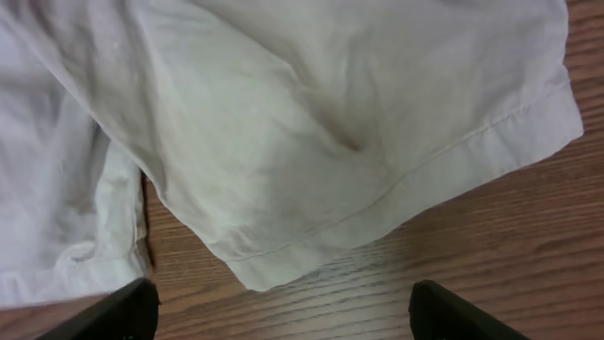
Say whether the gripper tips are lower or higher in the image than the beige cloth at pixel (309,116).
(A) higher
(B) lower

B

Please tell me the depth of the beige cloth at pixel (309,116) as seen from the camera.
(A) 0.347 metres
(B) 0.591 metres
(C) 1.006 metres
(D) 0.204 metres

D

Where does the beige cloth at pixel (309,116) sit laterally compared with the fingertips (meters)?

0.016 metres to the right

